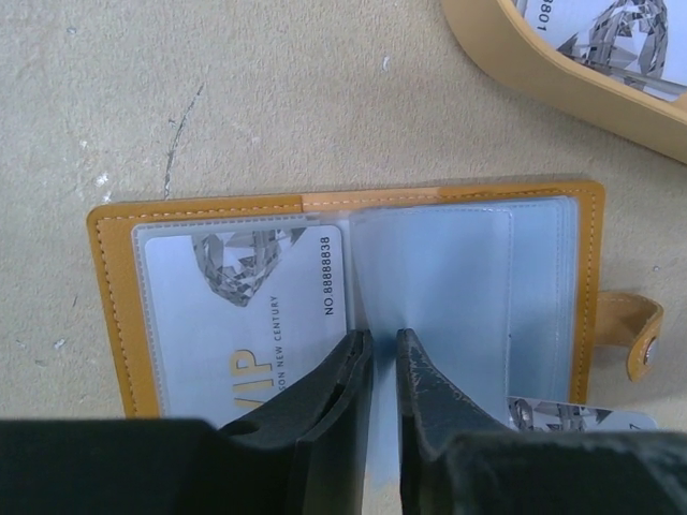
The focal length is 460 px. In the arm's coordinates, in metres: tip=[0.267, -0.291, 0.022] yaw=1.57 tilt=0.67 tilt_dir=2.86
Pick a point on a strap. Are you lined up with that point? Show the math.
Strap: pixel (629, 313)
Where the gripper would land if lowered straight down: (378, 330)
Error right in the picture ≈ 0.090 m
Error up in the picture ≈ 0.003 m
Picture right, in the arm's axes = (cos(yaw), sin(yaw)) = (cos(1.57), sin(1.57)) = (0.001, 1.000)
Picture up, in the arm's axes = (-sin(yaw), cos(yaw)) = (-1.000, 0.001)
Move = error right × picture right + error up × picture up = 0.090 × (0.001, 1.000) + 0.003 × (-1.000, 0.001) = (-0.003, 0.090) m
New position = tip + move = (0.267, -0.291) + (-0.003, 0.090) = (0.264, -0.201) m
Distance to move = √((-0.003)² + 0.090²) = 0.090 m
Lined up (within 0.02 m)? 0.090 ≥ 0.02, so no
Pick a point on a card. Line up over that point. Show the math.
Card: pixel (244, 303)
Where the gripper would land if lowered straight down: (378, 330)
Error right in the picture ≈ -0.041 m
Error up in the picture ≈ 0.015 m
Picture right, in the arm's axes = (cos(yaw), sin(yaw)) = (cos(1.57), sin(1.57)) = (0.001, 1.000)
Picture up, in the arm's axes = (-sin(yaw), cos(yaw)) = (-1.000, 0.001)
Move = error right × picture right + error up × picture up = -0.041 × (0.001, 1.000) + 0.015 × (-1.000, 0.001) = (-0.015, -0.041) m
New position = tip + move = (0.267, -0.291) + (-0.015, -0.041) = (0.252, -0.332) m
Distance to move = √((-0.015)² + (-0.041)²) = 0.044 m
Lined up to begin with (within 0.02 m)? 0.044 ≥ 0.02, so no
